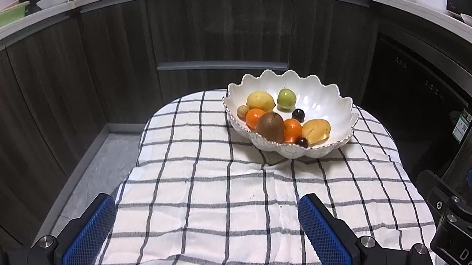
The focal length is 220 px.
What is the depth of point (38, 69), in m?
0.67
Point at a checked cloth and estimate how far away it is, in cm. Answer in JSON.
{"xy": [206, 263], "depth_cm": 25.0}
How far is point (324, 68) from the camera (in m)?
0.86
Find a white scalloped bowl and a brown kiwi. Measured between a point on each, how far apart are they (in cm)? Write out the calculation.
White scalloped bowl: at (320, 101), depth: about 48.6 cm
Brown kiwi: at (270, 125), depth: about 37.2 cm
Difference across the image: about 17.9 cm
Depth difference = 48.6 - 37.2 = 11.4 cm
Distance = sqrt(difference across the image^2 + depth difference^2) = sqrt(17.9^2 + 11.4^2) = 21.2 cm
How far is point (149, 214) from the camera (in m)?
0.32
